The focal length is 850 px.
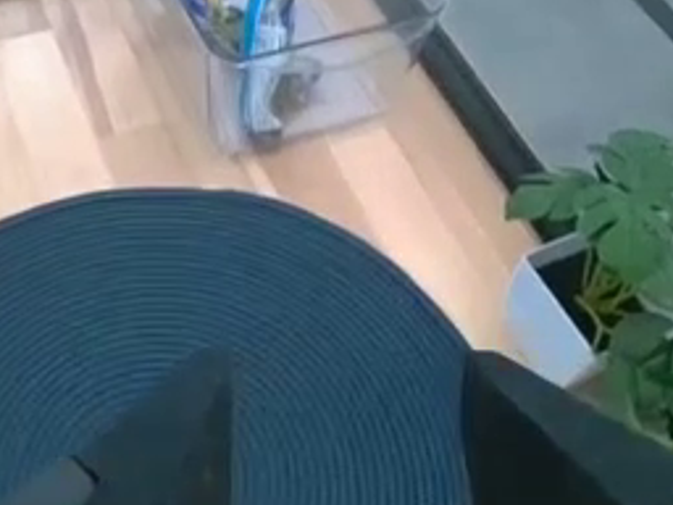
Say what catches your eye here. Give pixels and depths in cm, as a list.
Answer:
- mat (111, 361): 46.2 cm

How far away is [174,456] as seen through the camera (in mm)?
71

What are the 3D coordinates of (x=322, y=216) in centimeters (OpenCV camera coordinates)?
(-1.1, -2.3, 54.1)

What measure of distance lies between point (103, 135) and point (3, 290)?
130 millimetres

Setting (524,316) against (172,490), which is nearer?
(172,490)

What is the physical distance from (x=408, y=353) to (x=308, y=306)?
0.211 feet

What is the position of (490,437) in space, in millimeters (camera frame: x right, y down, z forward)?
(16, 20, 94)

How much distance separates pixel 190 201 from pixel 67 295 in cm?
9.9

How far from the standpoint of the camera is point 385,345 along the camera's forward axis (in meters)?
0.498

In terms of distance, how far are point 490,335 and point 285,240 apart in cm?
13.6

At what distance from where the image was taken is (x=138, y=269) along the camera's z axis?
49.5 cm

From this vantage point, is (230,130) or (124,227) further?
(230,130)

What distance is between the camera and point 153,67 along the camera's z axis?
0.586 metres

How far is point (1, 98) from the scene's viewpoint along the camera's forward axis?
0.550m

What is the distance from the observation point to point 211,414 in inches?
3.22

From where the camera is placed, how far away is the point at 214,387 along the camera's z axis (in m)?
0.087

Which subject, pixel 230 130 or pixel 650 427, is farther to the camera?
pixel 230 130

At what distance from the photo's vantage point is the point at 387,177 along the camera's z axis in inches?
22.31
